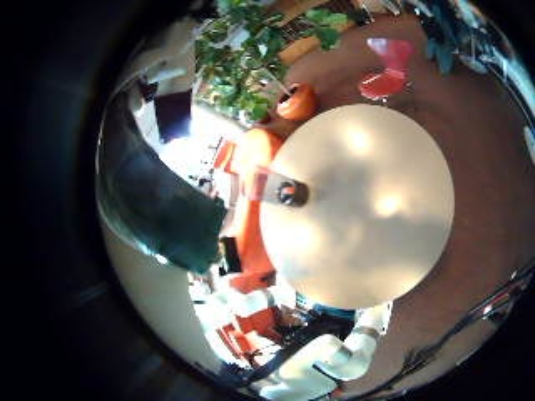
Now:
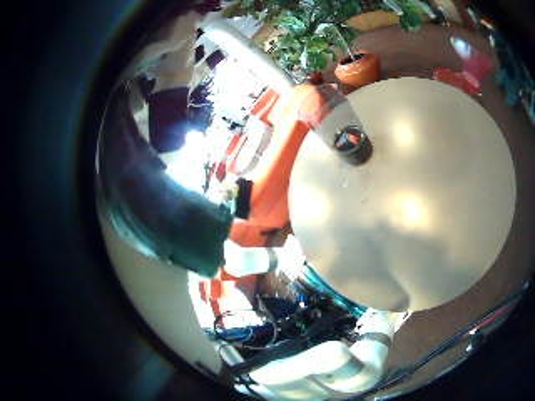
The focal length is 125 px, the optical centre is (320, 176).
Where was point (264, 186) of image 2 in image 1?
[247, 237]
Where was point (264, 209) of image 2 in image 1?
[254, 258]
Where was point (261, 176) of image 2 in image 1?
[241, 228]
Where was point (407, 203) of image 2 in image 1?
[343, 224]
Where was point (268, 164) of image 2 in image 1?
[242, 217]
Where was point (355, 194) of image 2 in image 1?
[307, 229]
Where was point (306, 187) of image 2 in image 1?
[274, 233]
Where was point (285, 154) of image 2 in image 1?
[253, 204]
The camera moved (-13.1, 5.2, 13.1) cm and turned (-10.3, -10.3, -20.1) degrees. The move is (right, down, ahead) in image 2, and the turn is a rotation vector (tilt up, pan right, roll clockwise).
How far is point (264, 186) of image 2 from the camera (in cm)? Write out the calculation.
Match in image 1: (247, 237)
Lens distortion: too large to triangulate
Depth ≈ 100.0 cm
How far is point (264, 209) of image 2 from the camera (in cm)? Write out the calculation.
Match in image 1: (254, 258)
Lens distortion: too large to triangulate
Depth ≈ 111.5 cm
